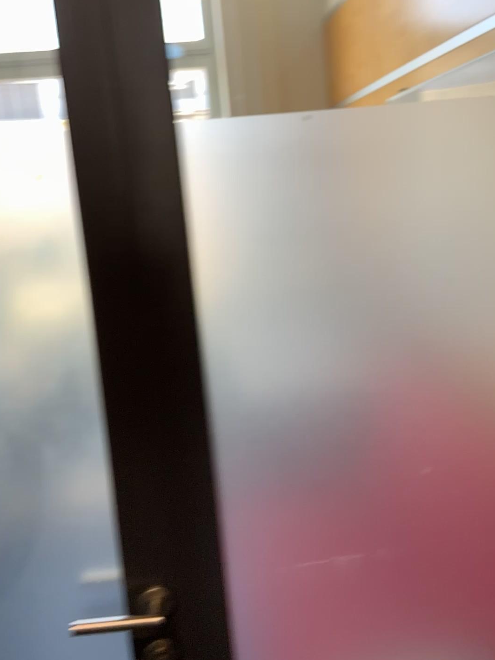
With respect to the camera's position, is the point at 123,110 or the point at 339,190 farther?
the point at 339,190

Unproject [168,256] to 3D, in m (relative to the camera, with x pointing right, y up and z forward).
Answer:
(-0.11, 0.10, 1.07)

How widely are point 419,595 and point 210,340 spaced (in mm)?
546

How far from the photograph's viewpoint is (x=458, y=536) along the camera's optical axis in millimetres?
1223

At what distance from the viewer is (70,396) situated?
1142 millimetres

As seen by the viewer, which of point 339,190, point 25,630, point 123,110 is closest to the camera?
point 123,110

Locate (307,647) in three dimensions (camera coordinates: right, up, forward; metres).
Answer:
(0.10, -0.51, 1.23)

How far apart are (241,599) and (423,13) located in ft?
8.11

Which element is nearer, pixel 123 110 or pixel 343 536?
pixel 123 110

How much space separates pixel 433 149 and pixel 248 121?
0.28 metres

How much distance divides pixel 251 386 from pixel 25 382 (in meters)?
0.34

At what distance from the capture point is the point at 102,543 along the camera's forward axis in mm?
1188

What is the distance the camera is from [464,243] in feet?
3.75

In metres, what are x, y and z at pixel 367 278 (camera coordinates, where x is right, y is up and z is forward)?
(0.18, 0.08, 1.14)

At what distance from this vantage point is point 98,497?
46.2 inches

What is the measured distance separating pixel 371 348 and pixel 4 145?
24.2 inches

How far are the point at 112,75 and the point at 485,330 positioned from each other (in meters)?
0.68

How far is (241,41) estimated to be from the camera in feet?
15.3

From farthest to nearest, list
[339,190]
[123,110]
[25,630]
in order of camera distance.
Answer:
[25,630] > [339,190] > [123,110]

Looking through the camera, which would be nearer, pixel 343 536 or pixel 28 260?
pixel 28 260

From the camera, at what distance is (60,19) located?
1027 mm

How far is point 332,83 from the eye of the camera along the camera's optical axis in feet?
14.6

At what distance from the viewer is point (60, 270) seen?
3.64ft
